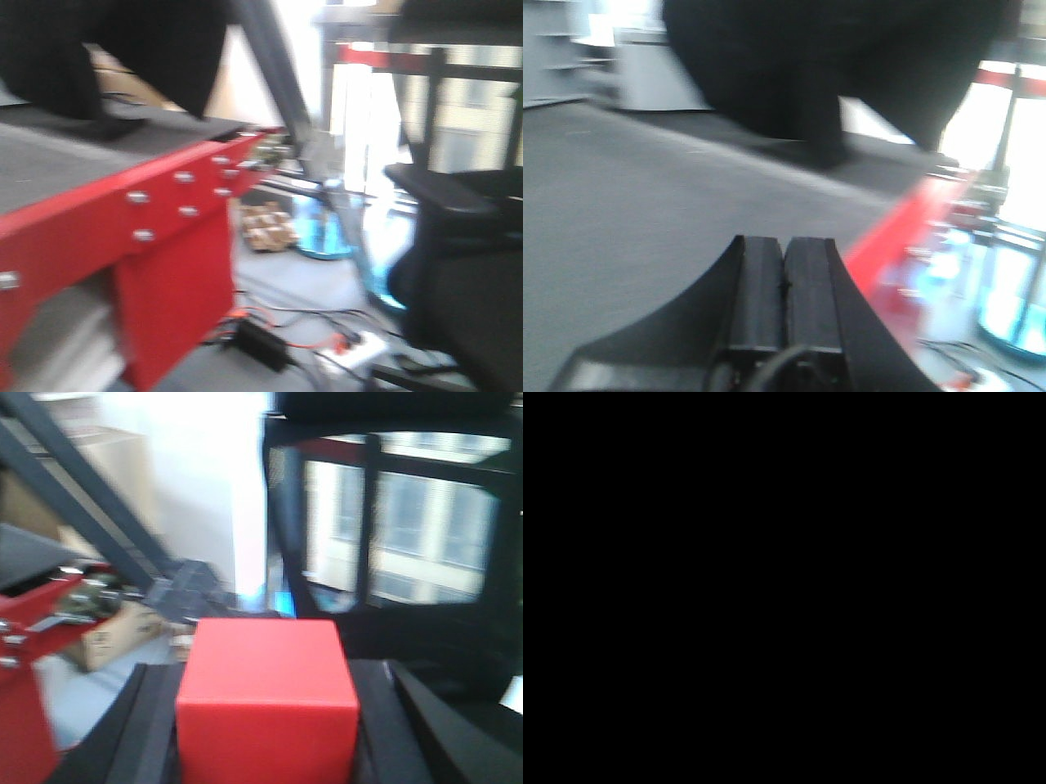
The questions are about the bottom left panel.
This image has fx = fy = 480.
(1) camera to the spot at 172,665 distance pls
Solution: ~11.7 cm
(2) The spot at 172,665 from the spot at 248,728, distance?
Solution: ~3.8 cm
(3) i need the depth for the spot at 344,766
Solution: ~8.8 cm
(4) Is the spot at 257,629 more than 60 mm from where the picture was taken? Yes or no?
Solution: Yes
